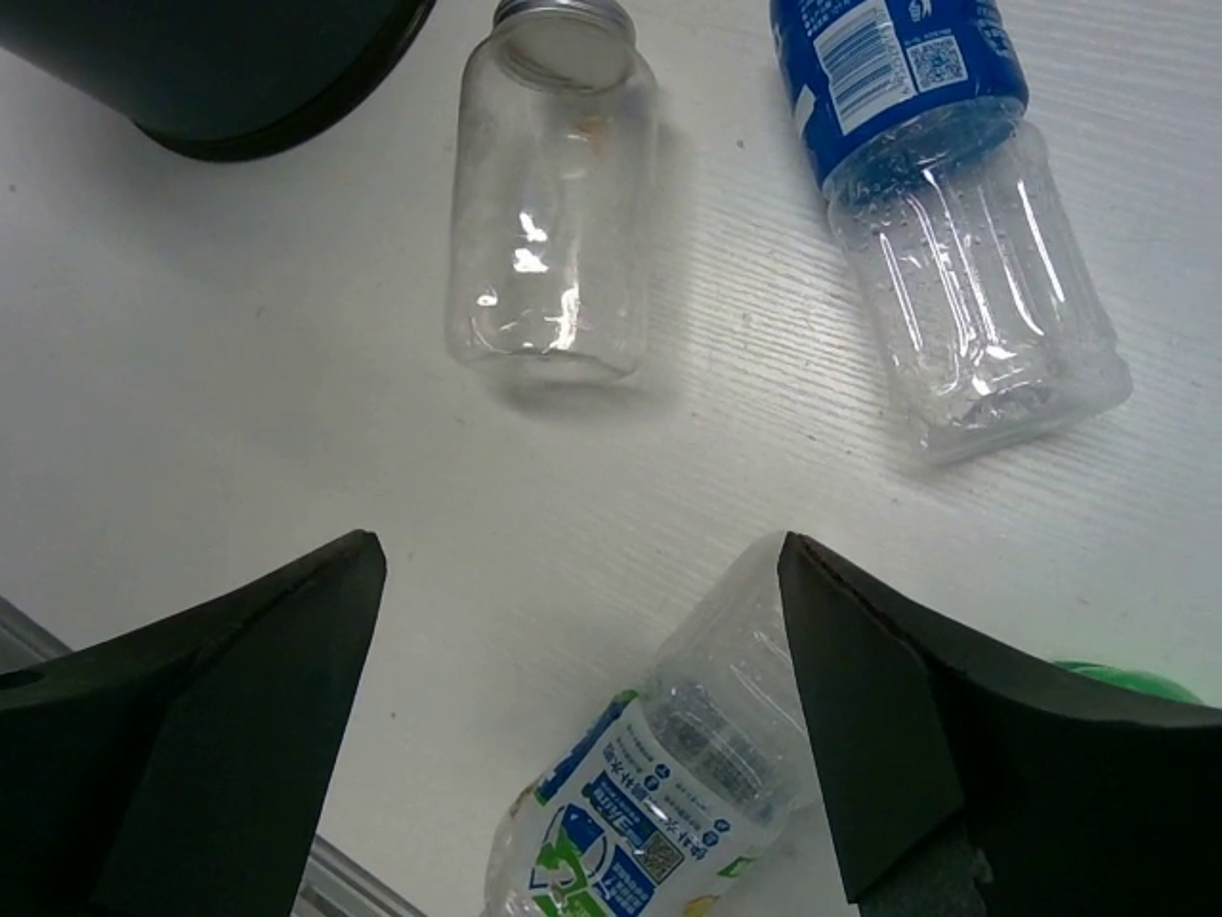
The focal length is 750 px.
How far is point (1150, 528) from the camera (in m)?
0.238
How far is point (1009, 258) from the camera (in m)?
0.254
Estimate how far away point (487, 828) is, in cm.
30.6
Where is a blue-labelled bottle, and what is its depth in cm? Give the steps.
Position in the image: (995, 333)
Edge pixels: (840, 241), (1049, 167)
Size in pixels = √((1049 − 840)² + (241 − 167)²) = 222 px
Actual size ≈ 7.3 cm
Depth = focal length × actual size / size in pixels = 750 × 7.3 / 222 = 24.7 cm
